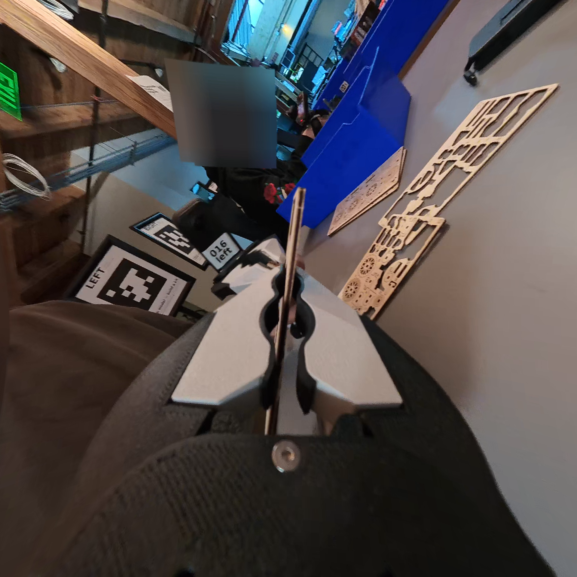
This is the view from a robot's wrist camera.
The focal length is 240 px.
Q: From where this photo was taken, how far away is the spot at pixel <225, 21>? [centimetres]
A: 460.4 cm
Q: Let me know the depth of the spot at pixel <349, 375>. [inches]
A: 2.8 in
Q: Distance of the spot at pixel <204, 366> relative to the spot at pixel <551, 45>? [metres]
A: 0.404 m
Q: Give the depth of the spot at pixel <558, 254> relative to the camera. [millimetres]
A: 144 mm
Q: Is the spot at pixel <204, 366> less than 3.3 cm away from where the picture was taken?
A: No
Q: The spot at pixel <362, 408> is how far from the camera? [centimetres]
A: 6.3 cm
